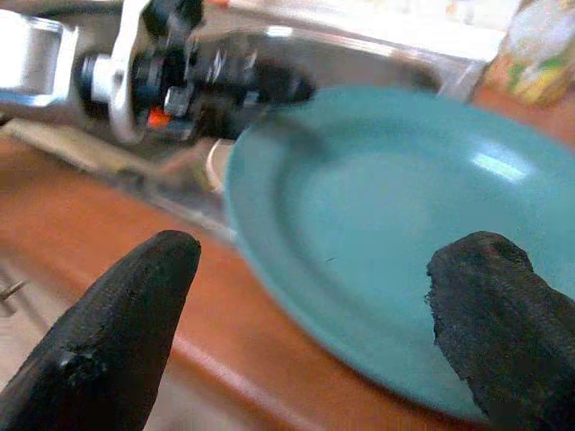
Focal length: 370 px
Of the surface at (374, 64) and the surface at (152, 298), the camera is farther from the surface at (374, 64).
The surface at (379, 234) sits 19.6 centimeters from the camera.
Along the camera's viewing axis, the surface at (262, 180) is 18.9 centimeters out.
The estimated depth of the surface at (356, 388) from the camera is 14.5 centimeters.
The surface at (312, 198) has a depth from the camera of 20.6 centimeters.
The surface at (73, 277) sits 18.2 centimeters from the camera.
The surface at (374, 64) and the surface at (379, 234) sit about 37.1 centimeters from each other.
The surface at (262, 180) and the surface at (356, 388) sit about 10.6 centimeters from each other.
